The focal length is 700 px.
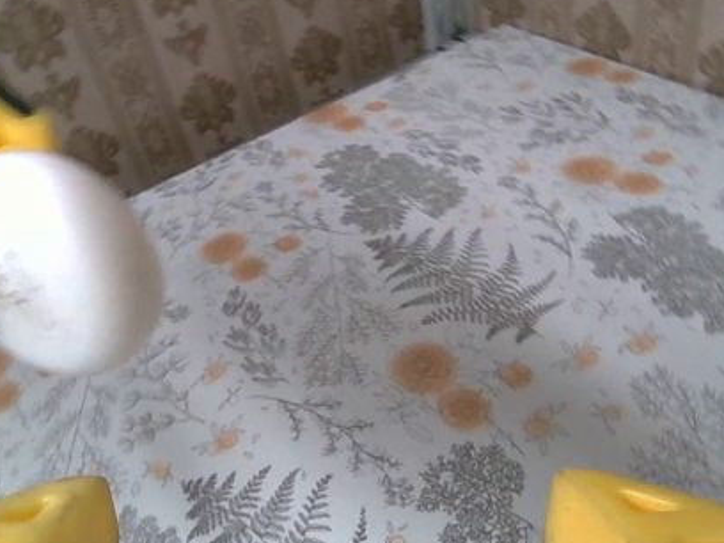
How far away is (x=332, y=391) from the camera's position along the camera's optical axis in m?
0.443

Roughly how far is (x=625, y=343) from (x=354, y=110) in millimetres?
390

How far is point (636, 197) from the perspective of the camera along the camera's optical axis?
0.534m

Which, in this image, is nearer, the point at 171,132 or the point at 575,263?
the point at 575,263

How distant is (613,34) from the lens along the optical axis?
68.9 cm

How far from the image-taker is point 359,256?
538 mm

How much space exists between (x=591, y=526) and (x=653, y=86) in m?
0.652

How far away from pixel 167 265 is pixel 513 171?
0.300 meters

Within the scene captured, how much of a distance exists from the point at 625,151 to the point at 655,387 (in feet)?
0.810

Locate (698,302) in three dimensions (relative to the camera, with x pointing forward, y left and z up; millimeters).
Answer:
(448, -211, -19)

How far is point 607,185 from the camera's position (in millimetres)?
551

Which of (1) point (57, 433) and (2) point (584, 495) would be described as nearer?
(2) point (584, 495)

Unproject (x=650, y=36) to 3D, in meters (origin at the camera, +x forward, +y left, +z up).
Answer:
(0.655, -0.271, 0.221)

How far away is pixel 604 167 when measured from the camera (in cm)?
57.0

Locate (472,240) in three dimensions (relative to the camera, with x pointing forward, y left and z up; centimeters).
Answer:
(53.0, -8.3, 2.4)

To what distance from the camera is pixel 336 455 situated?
0.407 metres

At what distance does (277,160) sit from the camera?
26.25 inches

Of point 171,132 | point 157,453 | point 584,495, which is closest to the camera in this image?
point 584,495

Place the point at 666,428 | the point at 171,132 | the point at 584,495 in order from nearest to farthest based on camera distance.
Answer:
1. the point at 584,495
2. the point at 666,428
3. the point at 171,132

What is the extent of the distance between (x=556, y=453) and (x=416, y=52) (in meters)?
0.623

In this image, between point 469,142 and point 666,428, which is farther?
point 469,142

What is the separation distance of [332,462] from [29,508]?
335 mm

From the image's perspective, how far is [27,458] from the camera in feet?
1.446
